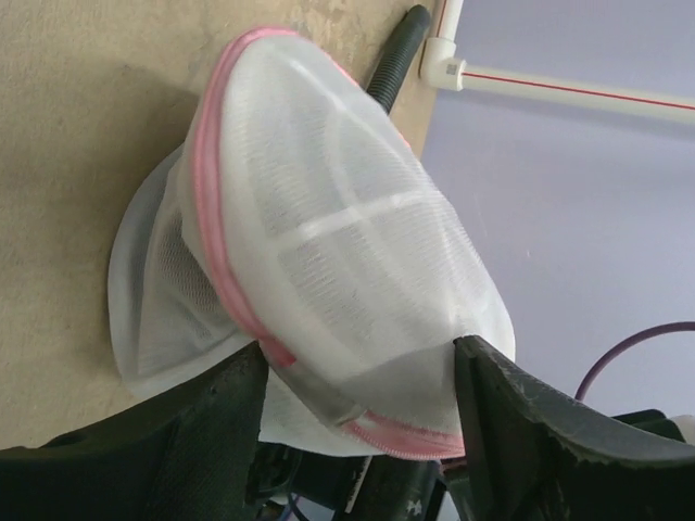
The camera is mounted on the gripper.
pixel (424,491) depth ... 36.9 cm
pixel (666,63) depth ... 53.2 cm
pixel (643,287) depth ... 56.1 cm
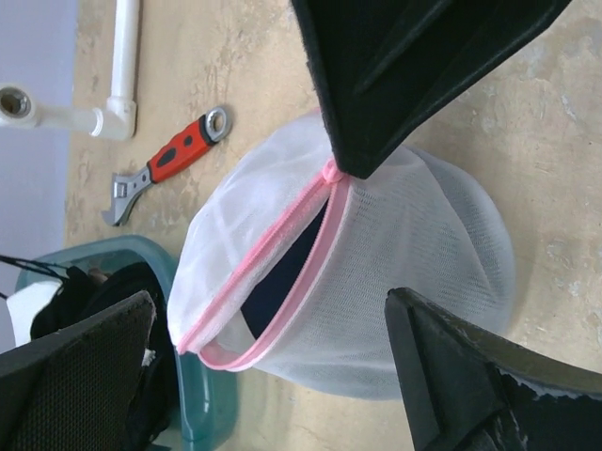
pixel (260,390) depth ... 38.5 cm
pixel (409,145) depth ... 30.1 cm
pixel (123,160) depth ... 52.0 cm
